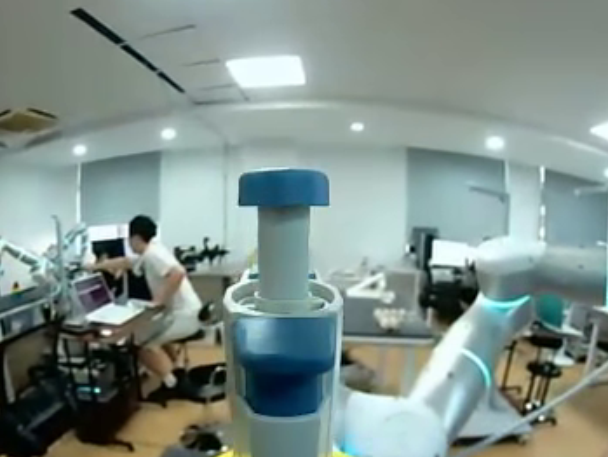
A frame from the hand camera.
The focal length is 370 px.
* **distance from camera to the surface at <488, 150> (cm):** 493
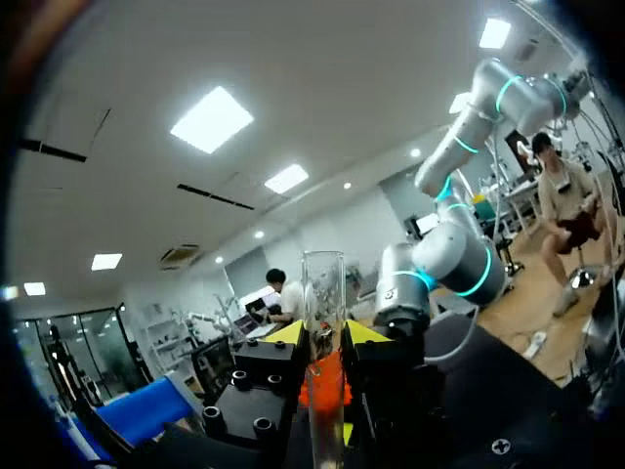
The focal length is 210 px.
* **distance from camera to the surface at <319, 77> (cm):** 149
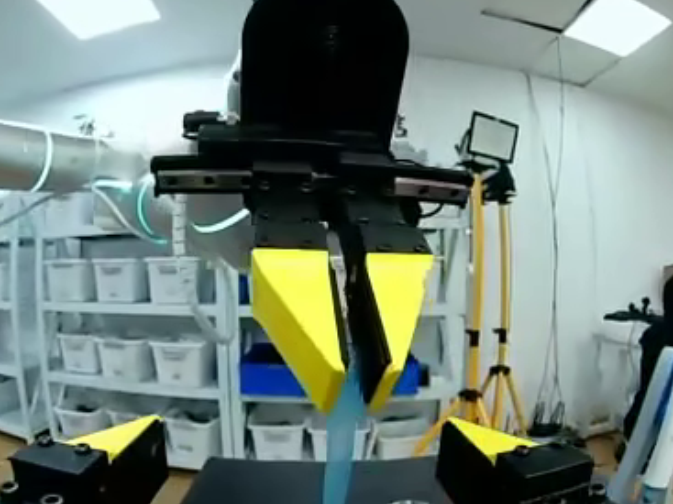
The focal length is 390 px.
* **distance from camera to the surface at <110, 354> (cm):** 172
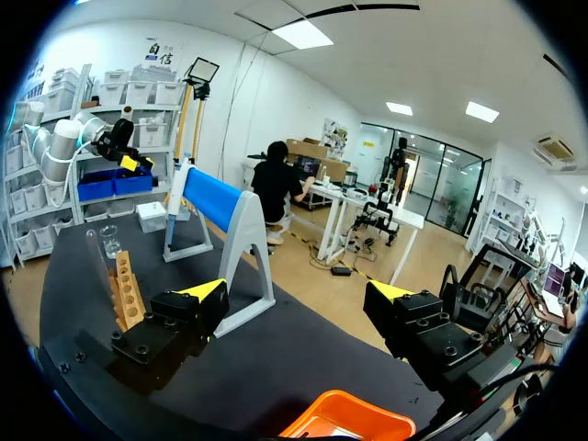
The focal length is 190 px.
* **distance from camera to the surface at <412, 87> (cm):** 234
